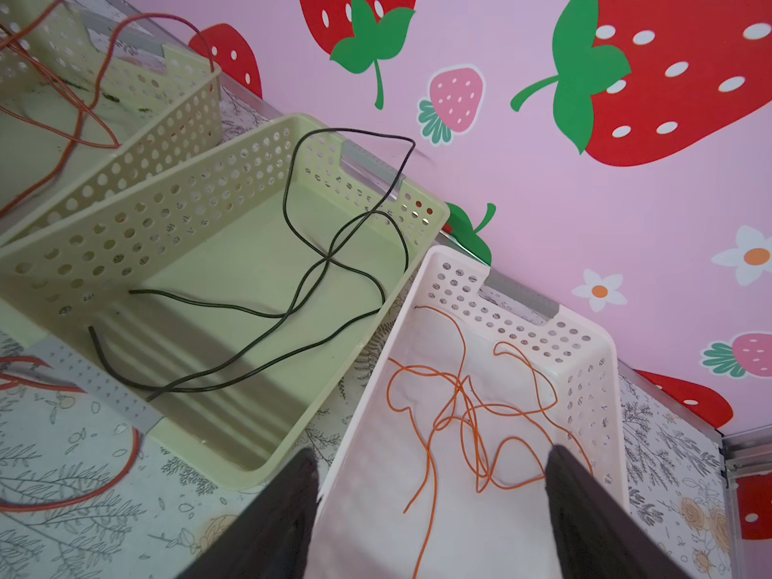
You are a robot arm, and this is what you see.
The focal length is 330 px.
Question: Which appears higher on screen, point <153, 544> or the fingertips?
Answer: The fingertips.

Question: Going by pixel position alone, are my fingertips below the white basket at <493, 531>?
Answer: No.

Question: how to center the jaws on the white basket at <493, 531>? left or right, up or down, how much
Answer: 5.4 cm right / 21.1 cm down.

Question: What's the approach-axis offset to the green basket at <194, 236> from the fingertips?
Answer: 24.3 cm.

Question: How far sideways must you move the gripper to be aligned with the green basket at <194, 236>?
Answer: 22.9 cm left.

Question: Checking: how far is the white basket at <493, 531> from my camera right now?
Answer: 27.3 cm.

